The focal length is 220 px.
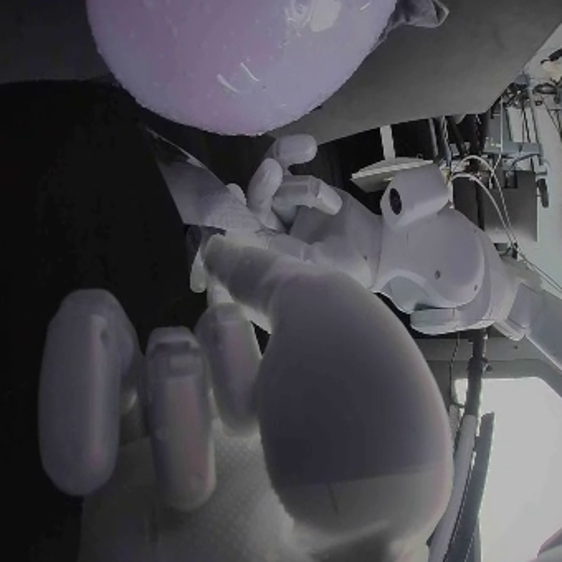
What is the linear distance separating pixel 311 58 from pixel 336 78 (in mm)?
25

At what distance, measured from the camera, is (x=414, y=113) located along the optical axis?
1.541ft

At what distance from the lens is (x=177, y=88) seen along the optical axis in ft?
0.266

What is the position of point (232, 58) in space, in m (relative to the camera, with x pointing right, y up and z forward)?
(-0.018, 0.070, 0.071)

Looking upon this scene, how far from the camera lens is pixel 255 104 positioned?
0.322ft

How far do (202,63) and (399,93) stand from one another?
1.626ft

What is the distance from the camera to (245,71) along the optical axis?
7.8 centimetres

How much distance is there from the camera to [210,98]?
89 mm

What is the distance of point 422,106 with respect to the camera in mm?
432

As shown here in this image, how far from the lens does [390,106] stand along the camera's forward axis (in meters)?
0.443

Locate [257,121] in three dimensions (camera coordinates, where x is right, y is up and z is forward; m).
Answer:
(-0.012, 0.071, 0.112)

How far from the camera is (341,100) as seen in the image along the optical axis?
1.344 feet

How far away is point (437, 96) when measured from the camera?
37.7cm

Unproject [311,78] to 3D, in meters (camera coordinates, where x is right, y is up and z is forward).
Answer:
(0.015, 0.077, 0.090)
